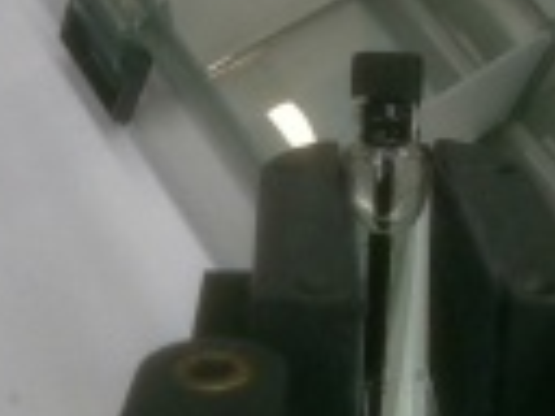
quick check: the surface at (184, 49) or the surface at (58, 158) closer to cam?
A. the surface at (58, 158) B. the surface at (184, 49)

B. the surface at (184, 49)

Estimate the distance between the camera and the surface at (32, 370).
A. 0.342 metres B. 0.198 metres

B. 0.198 metres

Is the surface at (101, 392) nearer than 0.4 metres to the camera or not?
A. Yes B. No

A. Yes

